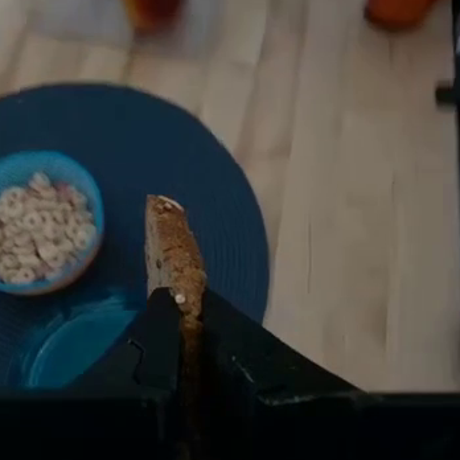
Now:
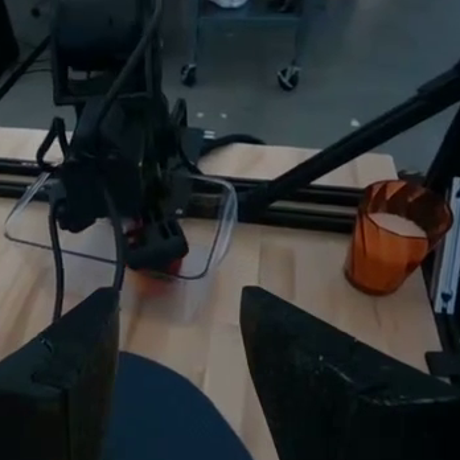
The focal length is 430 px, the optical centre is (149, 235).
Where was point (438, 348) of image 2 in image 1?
[450, 81]
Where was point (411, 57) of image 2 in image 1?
out of view
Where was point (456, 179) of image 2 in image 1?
out of view
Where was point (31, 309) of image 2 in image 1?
[22, 52]
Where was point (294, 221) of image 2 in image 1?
out of view
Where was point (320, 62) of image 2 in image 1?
out of view
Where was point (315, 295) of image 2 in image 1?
[327, 33]
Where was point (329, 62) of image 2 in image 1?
out of view
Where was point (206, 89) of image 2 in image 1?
out of view
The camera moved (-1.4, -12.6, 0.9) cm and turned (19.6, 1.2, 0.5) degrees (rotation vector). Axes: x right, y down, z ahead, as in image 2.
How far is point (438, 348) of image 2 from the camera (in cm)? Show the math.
Same point in image 1: (450, 81)
Lens distortion: too large to triangulate
Estimated depth ≈ 45.4 cm
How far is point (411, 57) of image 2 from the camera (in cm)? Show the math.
Same point in image 1: out of view, so can't triangulate
Estimated depth ≈ 267.8 cm
